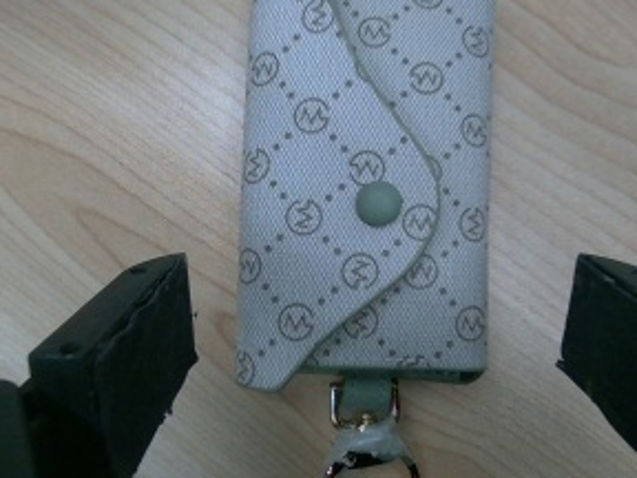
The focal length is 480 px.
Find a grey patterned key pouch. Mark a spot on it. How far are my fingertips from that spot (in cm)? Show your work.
Where the fingertips would meet: at (375, 275), depth ≈ 11.2 cm
Grey patterned key pouch: at (363, 295), depth ≈ 11.1 cm
Ahead = object depth - fingertip depth = 11.1 - 11.2 = -0.1 cm
Right of the fingertips ≈ -0.3 cm
Down from the fingertips ≈ 0.5 cm
Straight-line distance = sqrt(ahead^2 + right^2 + down^2) = sqrt((-0.1)^2 + (-0.3)^2 + 0.5^2) = 0.6 cm
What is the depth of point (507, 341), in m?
0.138
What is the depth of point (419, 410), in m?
0.136
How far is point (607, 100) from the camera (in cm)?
14.3
